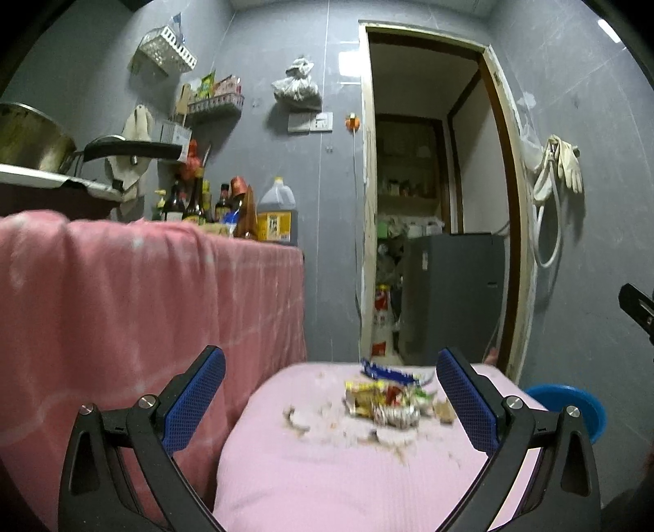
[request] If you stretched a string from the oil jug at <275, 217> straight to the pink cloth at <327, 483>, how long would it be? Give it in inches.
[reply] 29.2
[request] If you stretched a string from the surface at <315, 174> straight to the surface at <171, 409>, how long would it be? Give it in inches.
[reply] 35.2
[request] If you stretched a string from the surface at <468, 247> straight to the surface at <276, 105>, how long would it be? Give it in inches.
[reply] 45.7
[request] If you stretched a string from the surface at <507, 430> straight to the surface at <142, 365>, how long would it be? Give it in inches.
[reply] 8.8
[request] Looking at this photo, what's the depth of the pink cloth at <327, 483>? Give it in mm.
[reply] 187
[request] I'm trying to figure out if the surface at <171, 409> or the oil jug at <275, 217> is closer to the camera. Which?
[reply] surface at <171, 409>
